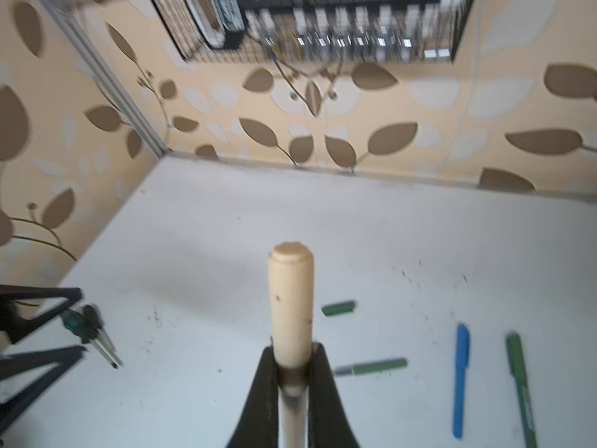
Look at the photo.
(1) Tell me the distance from the camera to the tan pen at (291, 303). In meters, please.
Solution: 0.074
(2) checking depth order, pixel (496, 403) or pixel (286, 302) nearer the camera?
Solution: pixel (286, 302)
(3) How far is the tan pen at (291, 303) away from pixel (113, 196) in meters?
Solution: 0.917
(4) What is the distance between pixel (286, 302) and pixel (496, 403), measured point to point in meters?
Solution: 0.435
(5) Tell me how far it is between pixel (462, 294) and pixel (506, 392). In meters, please.
Solution: 0.131
